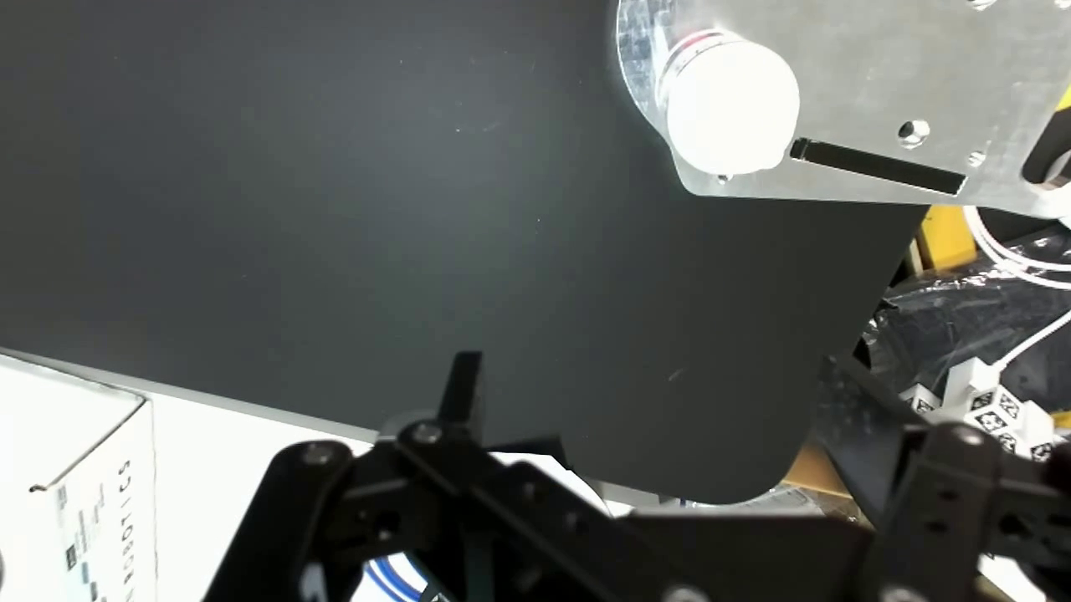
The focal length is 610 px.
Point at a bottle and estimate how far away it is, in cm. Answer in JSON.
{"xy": [736, 104], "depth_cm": 24.7}
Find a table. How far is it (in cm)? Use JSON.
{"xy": [335, 208], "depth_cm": 40.9}
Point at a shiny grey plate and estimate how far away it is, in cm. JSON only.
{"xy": [870, 74], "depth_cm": 32.1}
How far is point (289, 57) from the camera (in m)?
0.366
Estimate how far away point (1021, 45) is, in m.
0.307
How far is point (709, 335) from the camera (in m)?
0.423
